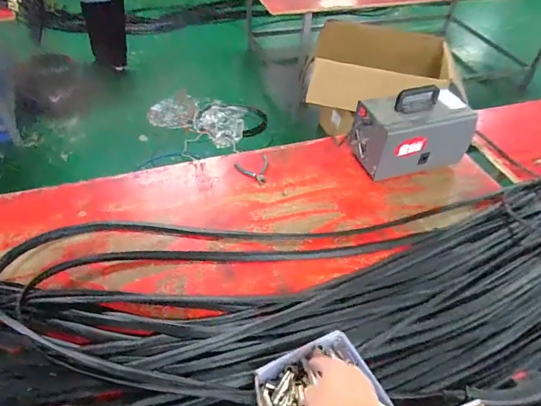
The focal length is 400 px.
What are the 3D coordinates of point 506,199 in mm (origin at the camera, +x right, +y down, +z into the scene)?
(643, -11, 1079)

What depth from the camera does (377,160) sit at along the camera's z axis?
1072 millimetres

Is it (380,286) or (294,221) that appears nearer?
(380,286)

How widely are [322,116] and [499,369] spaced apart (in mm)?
2180

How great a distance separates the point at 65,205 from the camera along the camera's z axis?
1015 mm

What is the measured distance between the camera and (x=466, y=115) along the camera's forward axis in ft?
3.482

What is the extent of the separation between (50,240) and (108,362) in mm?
345

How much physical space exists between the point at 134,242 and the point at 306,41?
1.828 m

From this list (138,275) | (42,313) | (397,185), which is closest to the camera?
(42,313)

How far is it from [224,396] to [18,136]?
2199mm

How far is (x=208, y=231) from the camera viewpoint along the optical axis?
94.3 centimetres

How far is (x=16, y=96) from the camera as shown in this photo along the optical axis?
7.658ft

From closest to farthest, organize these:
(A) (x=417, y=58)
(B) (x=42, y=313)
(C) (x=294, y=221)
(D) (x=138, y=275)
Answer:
(B) (x=42, y=313)
(D) (x=138, y=275)
(C) (x=294, y=221)
(A) (x=417, y=58)

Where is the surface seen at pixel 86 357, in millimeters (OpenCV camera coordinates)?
(-334, 280, 716)

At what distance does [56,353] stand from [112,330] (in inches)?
3.83

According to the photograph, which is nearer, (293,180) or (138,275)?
(138,275)

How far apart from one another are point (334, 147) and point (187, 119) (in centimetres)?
164.6

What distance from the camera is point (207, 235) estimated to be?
0.933m

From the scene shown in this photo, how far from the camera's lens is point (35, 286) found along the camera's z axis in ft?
2.596

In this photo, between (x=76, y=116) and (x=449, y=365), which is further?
(x=76, y=116)

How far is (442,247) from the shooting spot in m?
0.954

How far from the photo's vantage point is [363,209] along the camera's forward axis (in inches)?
41.13

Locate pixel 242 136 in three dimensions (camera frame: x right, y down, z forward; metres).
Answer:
(-0.173, -0.412, 2.454)
